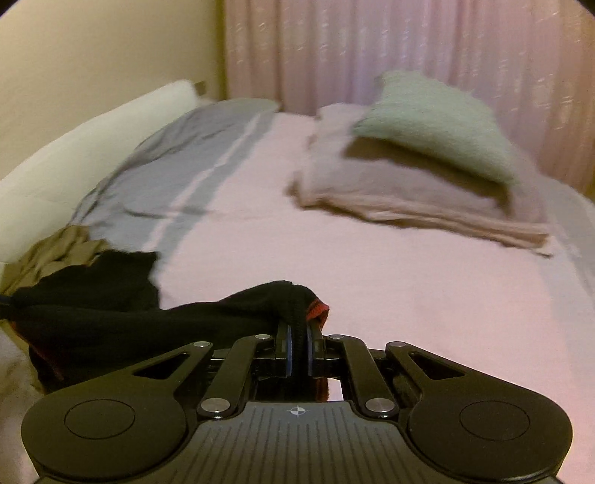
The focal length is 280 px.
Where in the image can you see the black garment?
(110, 320)

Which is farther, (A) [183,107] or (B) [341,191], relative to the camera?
(A) [183,107]

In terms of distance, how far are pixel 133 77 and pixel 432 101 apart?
1.06m

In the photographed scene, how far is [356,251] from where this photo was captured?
52.8 centimetres

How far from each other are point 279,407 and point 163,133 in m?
0.98

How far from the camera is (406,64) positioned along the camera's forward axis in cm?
116.5

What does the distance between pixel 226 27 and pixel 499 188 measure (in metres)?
1.48

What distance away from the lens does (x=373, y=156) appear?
57.8cm

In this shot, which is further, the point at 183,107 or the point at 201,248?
the point at 183,107

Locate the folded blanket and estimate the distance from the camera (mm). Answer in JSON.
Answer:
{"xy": [410, 196], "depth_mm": 568}

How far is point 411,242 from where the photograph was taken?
1.811 ft

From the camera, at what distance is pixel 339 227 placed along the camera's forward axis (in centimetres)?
57.8

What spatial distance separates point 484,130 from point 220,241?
61.2 cm

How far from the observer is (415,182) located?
56.2cm

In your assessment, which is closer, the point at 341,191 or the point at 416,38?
the point at 341,191

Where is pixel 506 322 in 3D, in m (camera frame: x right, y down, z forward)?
(0.380, 0.142, 0.394)

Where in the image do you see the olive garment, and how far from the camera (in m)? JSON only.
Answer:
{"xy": [54, 253], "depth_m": 0.496}

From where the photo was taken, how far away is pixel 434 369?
7.1 cm

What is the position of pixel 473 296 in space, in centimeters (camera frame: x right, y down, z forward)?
(32.5, 9.8, 44.3)

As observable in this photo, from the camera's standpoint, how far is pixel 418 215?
1.887ft
